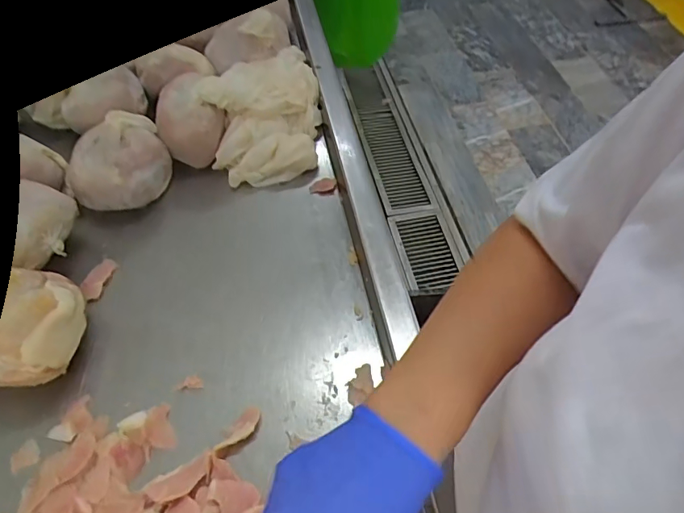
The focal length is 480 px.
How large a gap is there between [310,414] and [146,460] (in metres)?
0.175

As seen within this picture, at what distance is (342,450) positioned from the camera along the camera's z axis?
0.931 ft

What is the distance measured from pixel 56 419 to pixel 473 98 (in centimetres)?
206.4

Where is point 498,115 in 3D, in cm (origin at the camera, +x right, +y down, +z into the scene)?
(66.8, -59.9, 204.4)

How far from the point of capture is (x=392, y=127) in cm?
220.8

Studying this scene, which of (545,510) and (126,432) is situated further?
(126,432)

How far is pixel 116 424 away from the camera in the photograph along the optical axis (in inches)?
20.29

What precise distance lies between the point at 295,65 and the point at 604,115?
2.189 m

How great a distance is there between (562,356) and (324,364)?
13.68 inches

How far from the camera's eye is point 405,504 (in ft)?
0.877

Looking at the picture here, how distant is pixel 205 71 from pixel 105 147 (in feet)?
0.836

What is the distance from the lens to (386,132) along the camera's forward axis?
215.4cm

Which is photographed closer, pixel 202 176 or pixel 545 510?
pixel 545 510

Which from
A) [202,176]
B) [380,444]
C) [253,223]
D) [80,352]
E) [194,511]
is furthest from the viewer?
[202,176]

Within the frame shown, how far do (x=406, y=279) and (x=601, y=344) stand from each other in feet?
4.718

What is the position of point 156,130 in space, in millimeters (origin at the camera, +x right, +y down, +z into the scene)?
(-277, -188, 716)

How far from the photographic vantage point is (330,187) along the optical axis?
0.700 m

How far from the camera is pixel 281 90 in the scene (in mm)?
760

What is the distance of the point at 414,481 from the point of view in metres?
0.270

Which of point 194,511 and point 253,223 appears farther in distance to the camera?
point 253,223

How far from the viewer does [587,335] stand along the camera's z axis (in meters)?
0.229

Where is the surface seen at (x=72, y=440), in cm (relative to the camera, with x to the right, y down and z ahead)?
(-28.4, 19.4, 50.8)

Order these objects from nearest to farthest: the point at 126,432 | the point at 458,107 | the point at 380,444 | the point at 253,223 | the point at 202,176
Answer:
the point at 380,444 < the point at 126,432 < the point at 253,223 < the point at 202,176 < the point at 458,107
